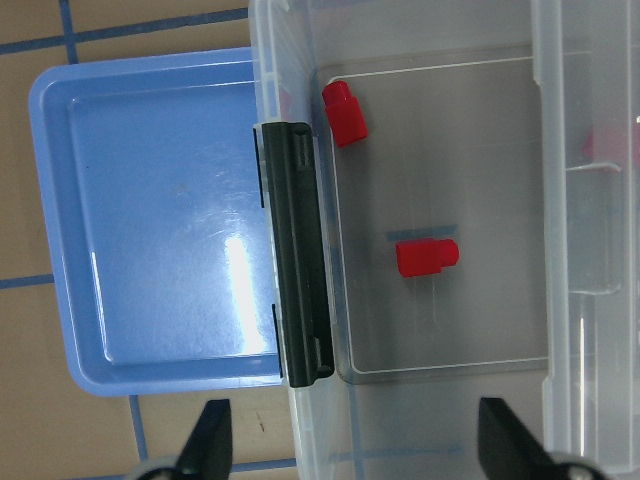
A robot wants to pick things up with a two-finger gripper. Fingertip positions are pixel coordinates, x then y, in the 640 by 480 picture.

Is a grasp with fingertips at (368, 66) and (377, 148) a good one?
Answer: No

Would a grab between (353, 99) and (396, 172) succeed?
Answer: No

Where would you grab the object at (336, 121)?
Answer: [[317, 124], [368, 105]]

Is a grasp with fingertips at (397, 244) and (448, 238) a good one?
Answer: No

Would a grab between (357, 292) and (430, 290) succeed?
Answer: No

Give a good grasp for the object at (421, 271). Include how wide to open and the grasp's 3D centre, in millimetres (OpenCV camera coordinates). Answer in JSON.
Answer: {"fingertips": [[421, 228], [428, 279]], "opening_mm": 53, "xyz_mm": [102, 15, 470]}

